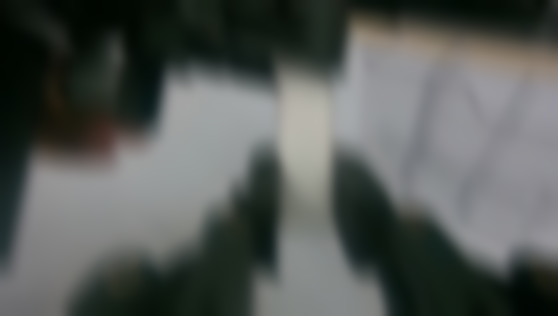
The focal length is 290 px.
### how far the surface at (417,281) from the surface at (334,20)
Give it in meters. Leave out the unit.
0.074

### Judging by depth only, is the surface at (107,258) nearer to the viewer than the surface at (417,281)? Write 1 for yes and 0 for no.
0

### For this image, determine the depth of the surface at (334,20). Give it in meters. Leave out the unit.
0.088

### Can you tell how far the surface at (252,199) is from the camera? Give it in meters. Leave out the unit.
0.071

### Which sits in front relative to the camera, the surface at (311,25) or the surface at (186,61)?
surface at (311,25)

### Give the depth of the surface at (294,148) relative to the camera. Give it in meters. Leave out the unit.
0.088

